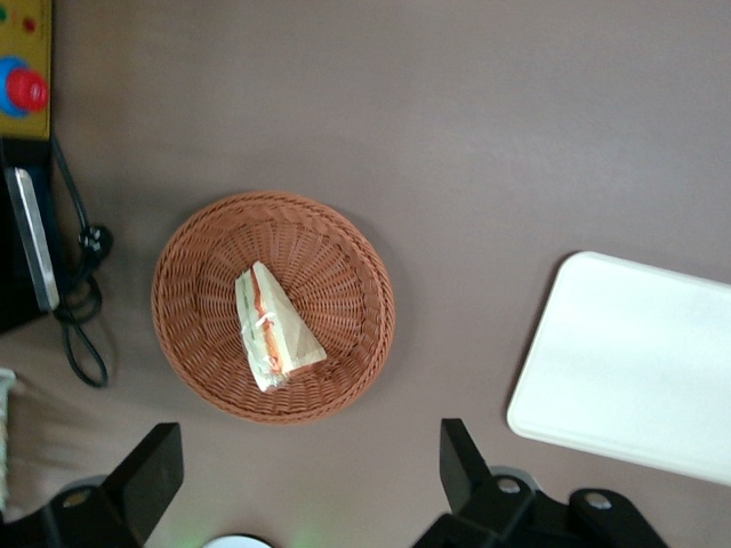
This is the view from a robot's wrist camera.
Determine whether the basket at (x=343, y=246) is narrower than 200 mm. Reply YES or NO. NO
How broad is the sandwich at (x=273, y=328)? Just about 73 mm.
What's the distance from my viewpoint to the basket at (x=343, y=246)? It's about 546 mm away.
